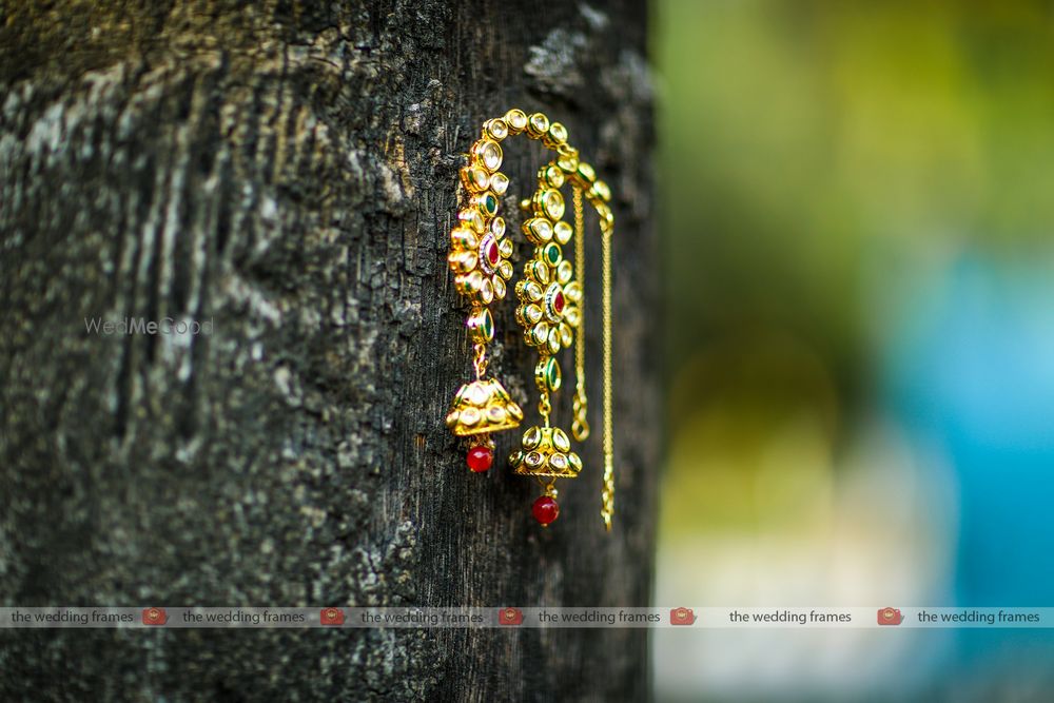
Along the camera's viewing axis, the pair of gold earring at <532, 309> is 14.7 inches out.
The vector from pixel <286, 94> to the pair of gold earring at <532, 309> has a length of 3.6 inches.
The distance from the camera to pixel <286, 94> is 13.0 inches.
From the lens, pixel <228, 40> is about 13.1 inches away.
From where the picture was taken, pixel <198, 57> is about 13.0 inches away.
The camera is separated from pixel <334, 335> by 13.0 inches.
